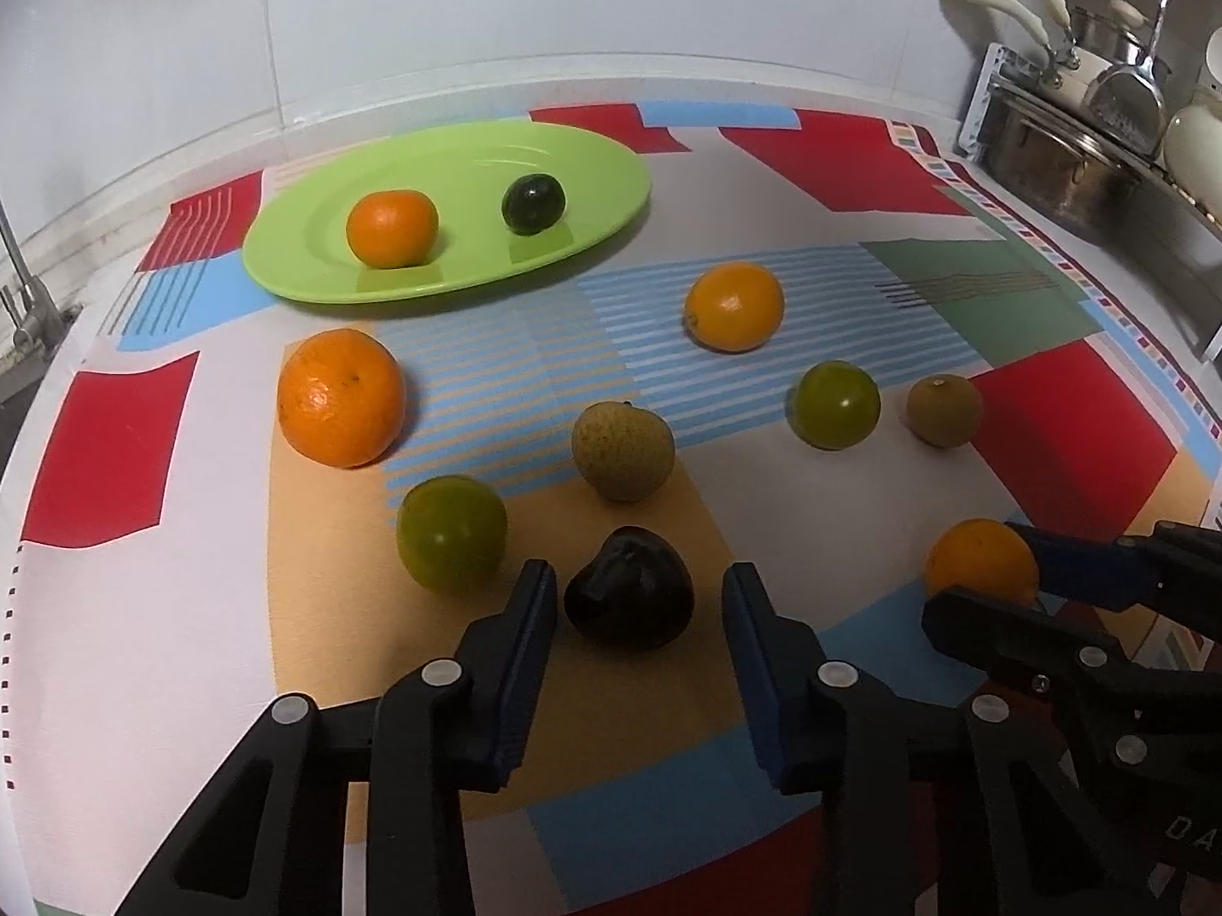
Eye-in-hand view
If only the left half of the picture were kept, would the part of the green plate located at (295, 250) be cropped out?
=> No.
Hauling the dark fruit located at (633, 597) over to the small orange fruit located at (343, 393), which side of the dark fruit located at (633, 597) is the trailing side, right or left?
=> Right.
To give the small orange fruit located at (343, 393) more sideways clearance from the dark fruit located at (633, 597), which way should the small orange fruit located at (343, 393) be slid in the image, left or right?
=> Left.
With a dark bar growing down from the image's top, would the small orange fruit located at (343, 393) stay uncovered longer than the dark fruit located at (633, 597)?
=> No.
